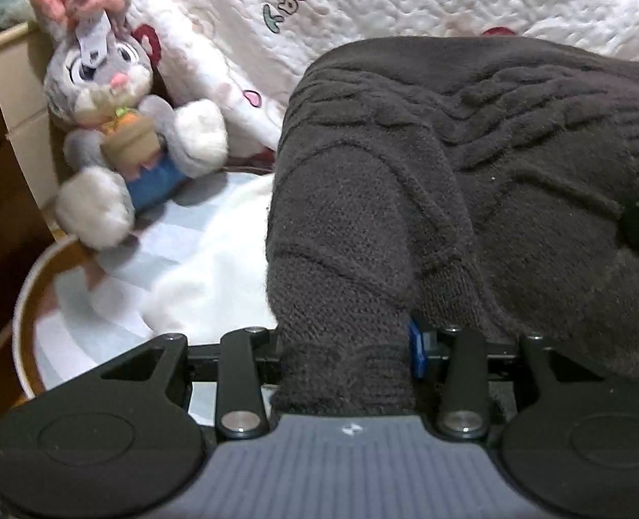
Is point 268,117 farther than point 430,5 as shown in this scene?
Yes

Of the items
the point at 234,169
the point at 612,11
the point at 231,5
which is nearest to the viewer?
the point at 612,11

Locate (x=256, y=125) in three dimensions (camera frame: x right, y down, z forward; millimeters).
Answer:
(-107, -218, 590)

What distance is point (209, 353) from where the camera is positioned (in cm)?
9.7

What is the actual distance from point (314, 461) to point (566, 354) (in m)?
0.067

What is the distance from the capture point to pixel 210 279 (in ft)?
1.235

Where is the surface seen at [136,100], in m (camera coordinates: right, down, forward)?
(-0.296, -0.245, 0.515)

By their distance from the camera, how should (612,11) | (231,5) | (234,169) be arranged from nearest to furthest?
(612,11), (231,5), (234,169)

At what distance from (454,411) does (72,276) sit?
488 mm

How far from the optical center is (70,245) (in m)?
0.414

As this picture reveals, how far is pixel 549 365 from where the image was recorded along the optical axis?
7.6 centimetres

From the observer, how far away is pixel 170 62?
55.5 centimetres

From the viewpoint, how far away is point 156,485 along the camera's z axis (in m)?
0.048

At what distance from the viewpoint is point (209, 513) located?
4.5 centimetres

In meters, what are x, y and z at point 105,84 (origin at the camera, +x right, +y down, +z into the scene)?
(-0.317, -0.244, 0.444)

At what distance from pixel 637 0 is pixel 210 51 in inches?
26.79

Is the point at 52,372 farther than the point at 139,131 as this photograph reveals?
No

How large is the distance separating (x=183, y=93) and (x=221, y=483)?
2.222 feet

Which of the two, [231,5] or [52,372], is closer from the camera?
[52,372]

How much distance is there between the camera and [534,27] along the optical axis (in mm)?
378

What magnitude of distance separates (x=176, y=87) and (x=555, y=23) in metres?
0.623

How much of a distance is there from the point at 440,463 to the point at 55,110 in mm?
644

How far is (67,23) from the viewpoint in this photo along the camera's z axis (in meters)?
0.371
